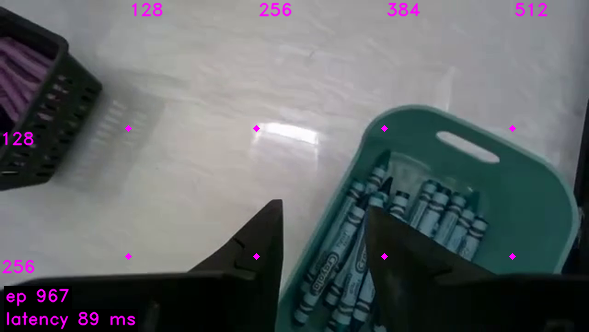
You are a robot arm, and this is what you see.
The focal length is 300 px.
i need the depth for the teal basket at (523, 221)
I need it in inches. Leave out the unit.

6.3

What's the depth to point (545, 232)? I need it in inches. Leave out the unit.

5.7

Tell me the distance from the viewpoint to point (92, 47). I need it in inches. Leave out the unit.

9.5

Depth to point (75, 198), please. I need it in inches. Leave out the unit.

8.8

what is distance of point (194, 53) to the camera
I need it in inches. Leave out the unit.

9.1

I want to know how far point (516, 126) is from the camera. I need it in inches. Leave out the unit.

7.8

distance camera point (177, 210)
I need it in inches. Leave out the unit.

8.5

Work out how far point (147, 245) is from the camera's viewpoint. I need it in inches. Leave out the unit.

8.4

